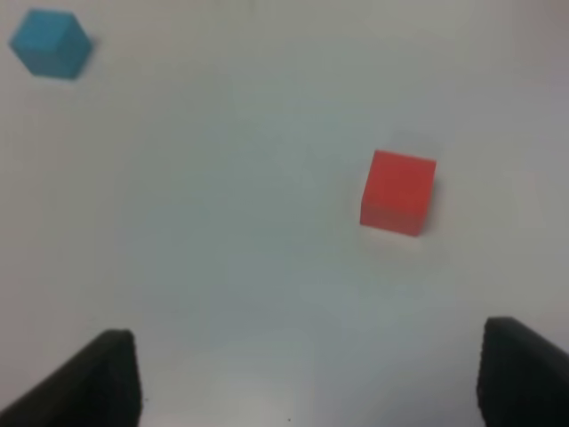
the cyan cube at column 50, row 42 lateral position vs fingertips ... Left: 164 millimetres
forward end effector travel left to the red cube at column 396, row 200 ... 197 millimetres
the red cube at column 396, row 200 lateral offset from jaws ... Right: 68 millimetres
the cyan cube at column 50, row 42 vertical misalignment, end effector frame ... Up: 36 millimetres
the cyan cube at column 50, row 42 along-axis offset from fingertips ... 321 millimetres
